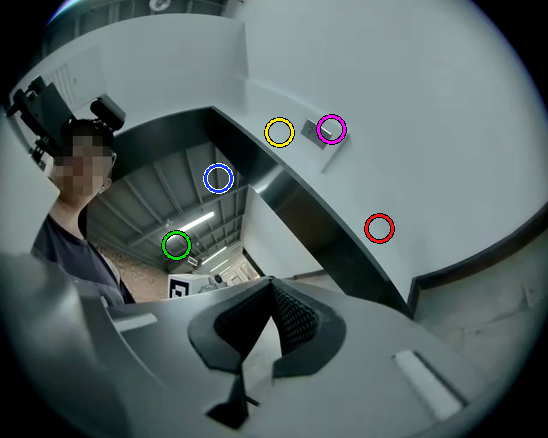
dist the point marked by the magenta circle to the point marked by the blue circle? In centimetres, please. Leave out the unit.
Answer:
228.0
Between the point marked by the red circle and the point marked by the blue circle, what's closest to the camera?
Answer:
point marked by the red circle
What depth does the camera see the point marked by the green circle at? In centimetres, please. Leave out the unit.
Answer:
279.1
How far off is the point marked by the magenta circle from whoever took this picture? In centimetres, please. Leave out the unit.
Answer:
73.3
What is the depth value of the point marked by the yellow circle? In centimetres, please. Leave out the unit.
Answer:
103.1
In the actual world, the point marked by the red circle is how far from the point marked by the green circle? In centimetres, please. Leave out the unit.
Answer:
384.9
